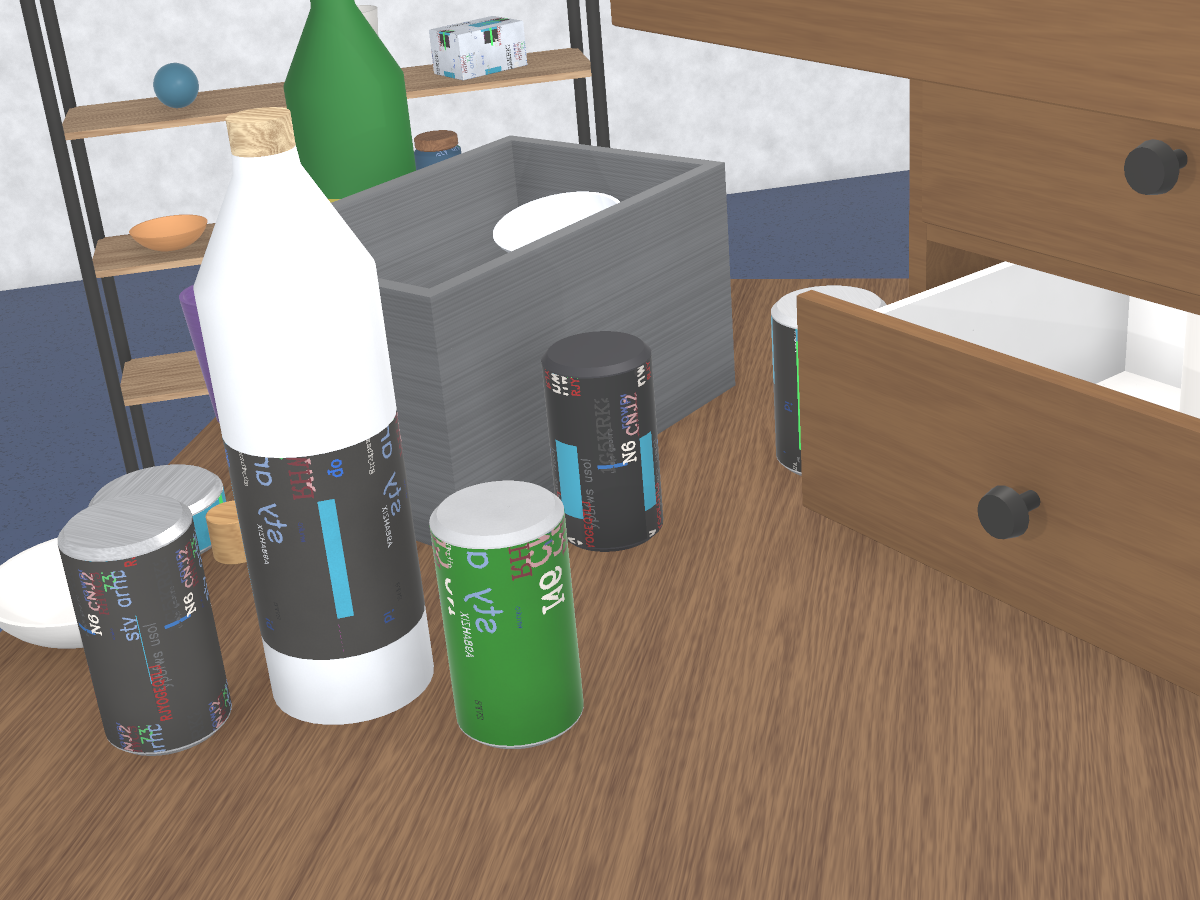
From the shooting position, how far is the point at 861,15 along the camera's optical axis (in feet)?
2.184

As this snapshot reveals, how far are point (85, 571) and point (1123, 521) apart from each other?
0.504 metres

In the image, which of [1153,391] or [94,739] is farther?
[1153,391]

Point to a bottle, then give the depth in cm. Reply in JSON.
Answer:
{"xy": [311, 437], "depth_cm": 78.2}

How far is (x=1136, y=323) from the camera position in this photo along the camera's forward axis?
3.666 feet

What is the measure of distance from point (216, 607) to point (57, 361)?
2581mm

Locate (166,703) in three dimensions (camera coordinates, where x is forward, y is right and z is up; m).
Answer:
(0.823, -0.219, -0.128)

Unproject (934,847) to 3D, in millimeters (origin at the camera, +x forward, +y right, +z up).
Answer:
(727, 149, -177)

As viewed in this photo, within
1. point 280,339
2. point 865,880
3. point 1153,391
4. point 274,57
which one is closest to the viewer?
point 865,880

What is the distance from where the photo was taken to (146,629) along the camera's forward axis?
0.804 metres

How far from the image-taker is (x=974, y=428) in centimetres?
85.4

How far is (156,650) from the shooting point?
2.658 feet

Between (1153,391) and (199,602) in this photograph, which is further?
(1153,391)

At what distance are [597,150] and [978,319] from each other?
1.066ft

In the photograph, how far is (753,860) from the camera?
0.729 meters

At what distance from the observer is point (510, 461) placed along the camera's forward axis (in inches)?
40.26

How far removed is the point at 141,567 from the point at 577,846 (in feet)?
0.820

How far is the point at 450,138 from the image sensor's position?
2142 mm
